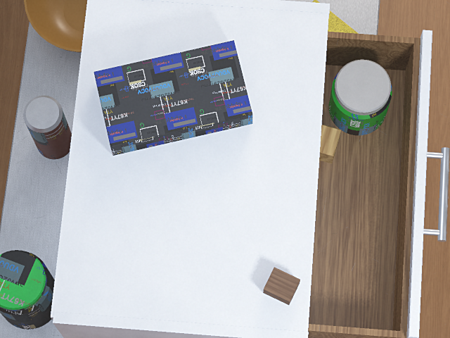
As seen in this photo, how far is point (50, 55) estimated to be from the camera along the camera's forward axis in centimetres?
208.0

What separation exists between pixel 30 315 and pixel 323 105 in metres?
0.476

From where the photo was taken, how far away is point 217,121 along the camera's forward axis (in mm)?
1699

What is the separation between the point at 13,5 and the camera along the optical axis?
3.025 metres

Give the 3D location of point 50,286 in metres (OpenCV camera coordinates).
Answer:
(-0.230, 0.154, 1.871)

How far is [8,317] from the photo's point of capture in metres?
1.898

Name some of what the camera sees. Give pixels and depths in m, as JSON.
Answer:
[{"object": "can", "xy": [48, 127], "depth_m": 1.909}, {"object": "box", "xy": [174, 98], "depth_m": 1.708}]

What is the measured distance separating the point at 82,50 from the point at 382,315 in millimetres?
504

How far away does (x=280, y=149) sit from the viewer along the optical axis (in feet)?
5.666

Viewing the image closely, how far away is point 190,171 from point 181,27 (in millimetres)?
187

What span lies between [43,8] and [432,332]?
1.146 meters

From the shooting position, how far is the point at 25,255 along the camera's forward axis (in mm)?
1857

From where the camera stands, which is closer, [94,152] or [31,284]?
[94,152]

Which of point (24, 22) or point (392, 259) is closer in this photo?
point (392, 259)

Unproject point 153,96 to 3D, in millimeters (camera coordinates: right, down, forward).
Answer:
(-86, -86, 1709)

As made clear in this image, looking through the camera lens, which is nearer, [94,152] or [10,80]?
[94,152]

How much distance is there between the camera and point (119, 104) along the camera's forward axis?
170.6cm

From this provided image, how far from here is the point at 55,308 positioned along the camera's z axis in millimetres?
1676
